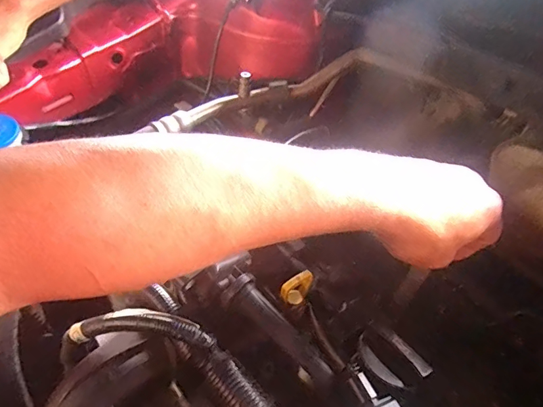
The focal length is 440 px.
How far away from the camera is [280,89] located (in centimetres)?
55.8

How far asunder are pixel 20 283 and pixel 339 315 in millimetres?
262

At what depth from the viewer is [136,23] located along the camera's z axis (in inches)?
24.54

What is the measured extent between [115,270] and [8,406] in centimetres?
32.4

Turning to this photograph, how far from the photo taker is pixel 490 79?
2.086ft

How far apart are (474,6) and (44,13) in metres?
0.56

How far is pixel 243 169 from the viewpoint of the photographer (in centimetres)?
22.9

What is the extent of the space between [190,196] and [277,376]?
9.75 inches

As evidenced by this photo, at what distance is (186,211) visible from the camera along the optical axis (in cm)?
21.4

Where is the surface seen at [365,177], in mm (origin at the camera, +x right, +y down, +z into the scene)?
(58, -16, 275)

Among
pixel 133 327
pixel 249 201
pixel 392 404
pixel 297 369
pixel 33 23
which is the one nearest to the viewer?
pixel 249 201

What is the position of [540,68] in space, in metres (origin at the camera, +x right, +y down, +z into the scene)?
(0.368, -0.185, 0.613)

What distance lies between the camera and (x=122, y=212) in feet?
0.65

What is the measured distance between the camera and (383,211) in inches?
10.24

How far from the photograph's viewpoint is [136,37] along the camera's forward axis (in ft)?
2.05

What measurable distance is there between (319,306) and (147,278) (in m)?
0.21

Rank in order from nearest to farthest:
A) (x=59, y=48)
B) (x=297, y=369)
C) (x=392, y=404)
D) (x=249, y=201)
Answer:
(x=249, y=201) < (x=392, y=404) < (x=297, y=369) < (x=59, y=48)

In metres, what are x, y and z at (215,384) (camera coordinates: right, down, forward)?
(-0.043, 0.139, 0.335)

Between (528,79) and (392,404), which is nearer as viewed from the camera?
(392,404)

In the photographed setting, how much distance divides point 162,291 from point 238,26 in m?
0.39

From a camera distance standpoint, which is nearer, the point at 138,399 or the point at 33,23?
the point at 138,399

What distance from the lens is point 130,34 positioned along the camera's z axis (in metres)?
0.62

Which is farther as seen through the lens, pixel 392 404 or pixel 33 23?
pixel 33 23
